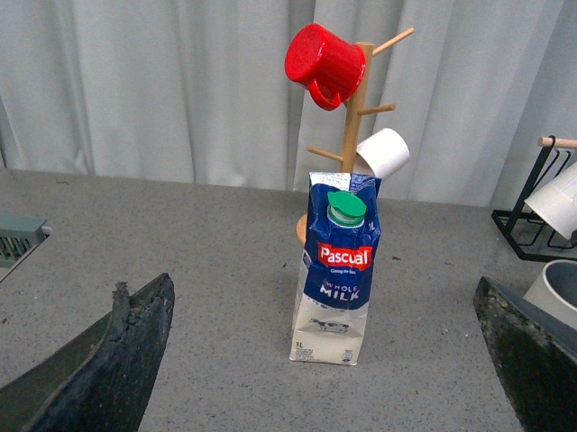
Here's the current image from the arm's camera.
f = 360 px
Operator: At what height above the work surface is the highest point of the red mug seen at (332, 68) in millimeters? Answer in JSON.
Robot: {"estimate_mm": 301}
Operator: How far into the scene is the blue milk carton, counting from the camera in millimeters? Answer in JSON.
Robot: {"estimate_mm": 296}
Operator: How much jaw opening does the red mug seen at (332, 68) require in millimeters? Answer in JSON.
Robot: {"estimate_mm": 93}
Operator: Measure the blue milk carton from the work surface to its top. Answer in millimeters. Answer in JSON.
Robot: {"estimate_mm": 201}
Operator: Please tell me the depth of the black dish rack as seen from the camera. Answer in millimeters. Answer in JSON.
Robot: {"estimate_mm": 628}
